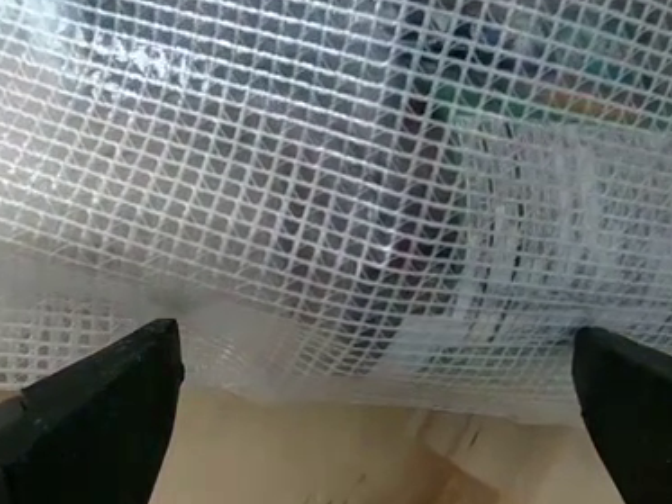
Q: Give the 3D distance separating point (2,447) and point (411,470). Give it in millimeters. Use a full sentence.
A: The segment joining point (2,447) and point (411,470) has a length of 109 mm.
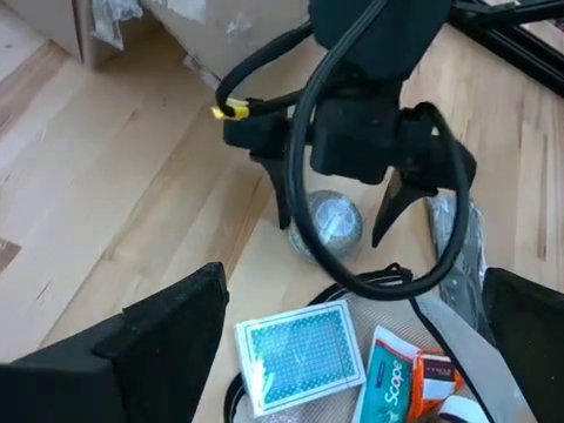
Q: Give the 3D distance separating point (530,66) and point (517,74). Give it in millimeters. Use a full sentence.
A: The segment joining point (530,66) and point (517,74) has a length of 26 mm.
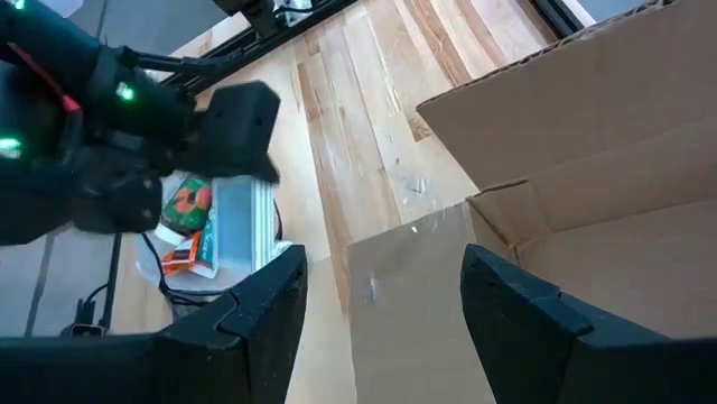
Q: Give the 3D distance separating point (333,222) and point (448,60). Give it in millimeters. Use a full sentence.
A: The segment joining point (333,222) and point (448,60) has a length of 266 mm.
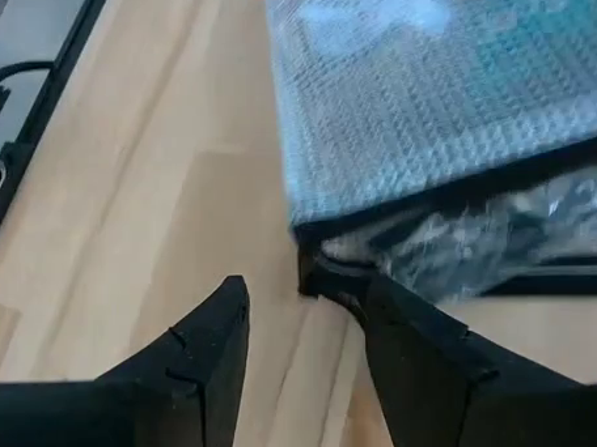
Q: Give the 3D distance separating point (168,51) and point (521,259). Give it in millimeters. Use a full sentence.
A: The segment joining point (168,51) and point (521,259) has a length of 205 mm.
